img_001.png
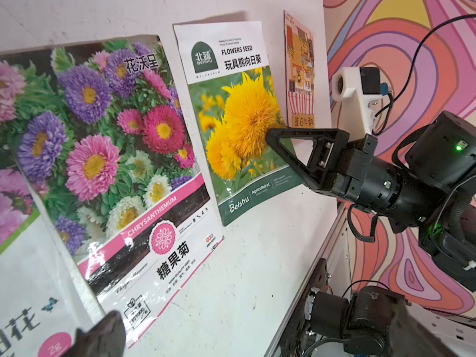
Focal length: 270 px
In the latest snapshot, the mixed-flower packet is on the left.
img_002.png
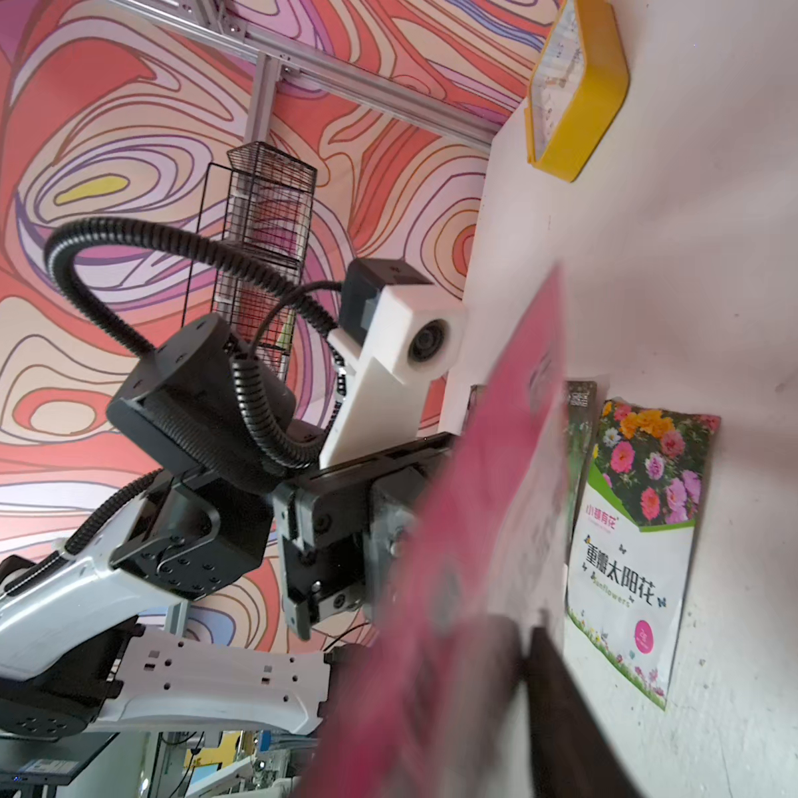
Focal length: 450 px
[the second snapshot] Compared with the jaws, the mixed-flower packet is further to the right in the image.
